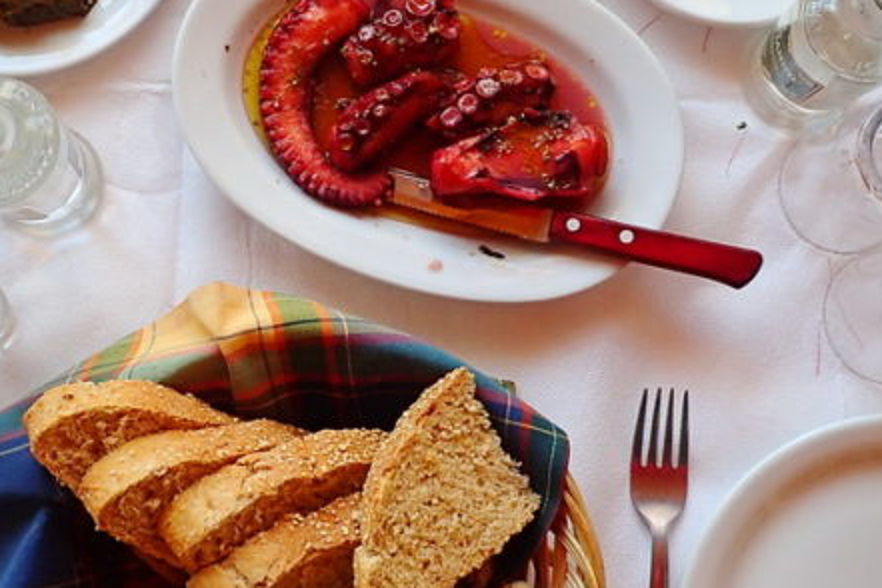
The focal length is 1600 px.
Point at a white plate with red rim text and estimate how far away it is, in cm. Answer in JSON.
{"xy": [479, 1], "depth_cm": 75.5}
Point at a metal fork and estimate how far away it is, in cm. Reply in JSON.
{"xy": [661, 517], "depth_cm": 70.0}
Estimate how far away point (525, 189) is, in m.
0.717
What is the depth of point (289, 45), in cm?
74.2
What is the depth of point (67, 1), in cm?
73.5
